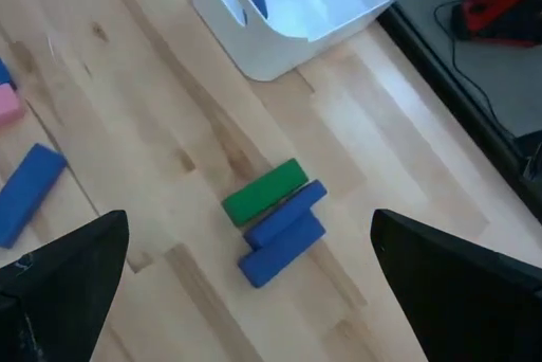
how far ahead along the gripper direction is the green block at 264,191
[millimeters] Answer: 165
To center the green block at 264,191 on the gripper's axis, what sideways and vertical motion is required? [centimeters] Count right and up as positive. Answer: [2.2, -6.1]
